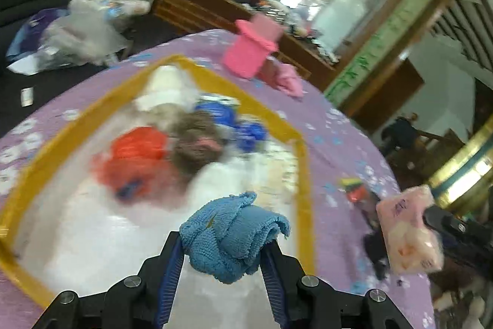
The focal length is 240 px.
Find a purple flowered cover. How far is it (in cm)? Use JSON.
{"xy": [342, 143], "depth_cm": 55.3}
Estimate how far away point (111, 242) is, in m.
0.151
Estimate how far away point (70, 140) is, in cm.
14.9
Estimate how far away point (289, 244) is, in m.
0.236
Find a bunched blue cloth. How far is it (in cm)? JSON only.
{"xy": [233, 235], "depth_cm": 10.1}
